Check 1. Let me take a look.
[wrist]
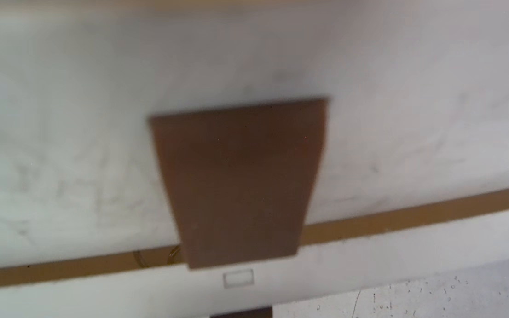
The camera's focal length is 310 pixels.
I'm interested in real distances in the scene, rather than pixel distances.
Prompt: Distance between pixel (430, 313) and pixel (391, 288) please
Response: 3.1 centimetres.

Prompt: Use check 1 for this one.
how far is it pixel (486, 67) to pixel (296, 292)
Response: 7.1 centimetres.

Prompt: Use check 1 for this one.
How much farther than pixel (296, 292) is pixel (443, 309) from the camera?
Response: 13.6 centimetres.

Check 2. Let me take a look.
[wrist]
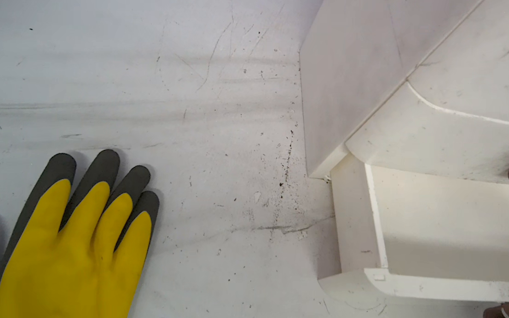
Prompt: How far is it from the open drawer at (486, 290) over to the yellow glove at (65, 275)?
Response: 30.8 centimetres.

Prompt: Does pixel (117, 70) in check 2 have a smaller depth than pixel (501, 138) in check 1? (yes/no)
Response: No.

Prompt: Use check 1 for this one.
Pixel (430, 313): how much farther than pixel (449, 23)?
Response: 18.1 centimetres.

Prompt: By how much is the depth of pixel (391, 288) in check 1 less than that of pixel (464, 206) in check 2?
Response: 11.7 centimetres.

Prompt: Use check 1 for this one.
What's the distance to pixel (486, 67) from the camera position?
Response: 5.2 centimetres.

